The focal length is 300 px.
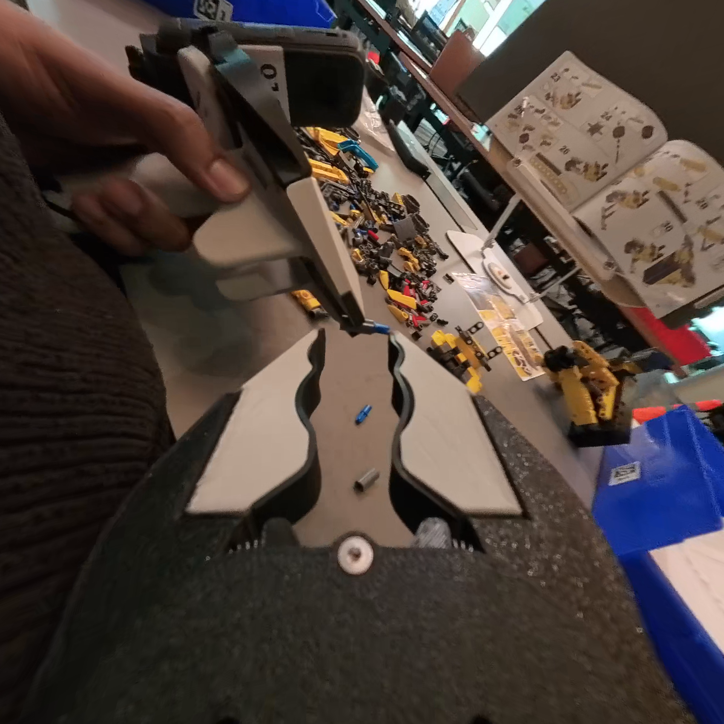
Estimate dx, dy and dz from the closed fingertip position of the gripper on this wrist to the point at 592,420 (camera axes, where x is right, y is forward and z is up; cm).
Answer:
(27.4, 20.8, -8.4)

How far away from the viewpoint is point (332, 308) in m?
0.161

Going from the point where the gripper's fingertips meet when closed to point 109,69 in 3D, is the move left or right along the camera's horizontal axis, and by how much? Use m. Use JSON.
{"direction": "left", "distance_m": 0.096}

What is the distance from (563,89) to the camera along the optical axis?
1.355 feet

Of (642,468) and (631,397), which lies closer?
(642,468)

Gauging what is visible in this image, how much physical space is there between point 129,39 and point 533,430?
575 mm

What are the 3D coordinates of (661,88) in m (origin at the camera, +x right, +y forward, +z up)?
(0.365, 0.370, 0.334)

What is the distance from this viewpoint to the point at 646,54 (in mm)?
376

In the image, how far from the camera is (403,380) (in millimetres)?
104

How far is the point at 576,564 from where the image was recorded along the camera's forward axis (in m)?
0.055

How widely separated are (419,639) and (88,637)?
5.0 centimetres

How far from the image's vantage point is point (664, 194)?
36.2 cm

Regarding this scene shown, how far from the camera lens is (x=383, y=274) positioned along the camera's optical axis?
1.065 ft

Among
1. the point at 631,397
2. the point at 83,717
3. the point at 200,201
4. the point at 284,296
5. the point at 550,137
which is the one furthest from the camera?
the point at 550,137

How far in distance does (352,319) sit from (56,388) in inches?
3.98

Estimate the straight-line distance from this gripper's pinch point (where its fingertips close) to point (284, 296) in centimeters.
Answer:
10.6

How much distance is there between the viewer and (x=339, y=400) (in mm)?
211

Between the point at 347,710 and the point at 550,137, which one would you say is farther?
the point at 550,137

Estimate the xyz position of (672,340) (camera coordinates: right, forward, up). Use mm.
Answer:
(1373, 1343, 96)

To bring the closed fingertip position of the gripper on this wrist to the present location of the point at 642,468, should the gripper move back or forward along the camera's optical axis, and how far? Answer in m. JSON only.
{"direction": "forward", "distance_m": 0.183}

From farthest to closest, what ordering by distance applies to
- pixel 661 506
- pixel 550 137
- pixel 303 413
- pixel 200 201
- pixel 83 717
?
pixel 550 137
pixel 661 506
pixel 200 201
pixel 303 413
pixel 83 717

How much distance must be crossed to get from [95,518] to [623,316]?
196.8cm

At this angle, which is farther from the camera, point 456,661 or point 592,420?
point 592,420

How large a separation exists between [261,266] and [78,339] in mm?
100

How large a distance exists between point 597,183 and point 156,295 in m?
0.520

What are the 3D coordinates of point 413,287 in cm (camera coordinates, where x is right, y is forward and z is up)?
(6.0, 35.3, 8.6)

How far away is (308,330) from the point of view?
22.9cm
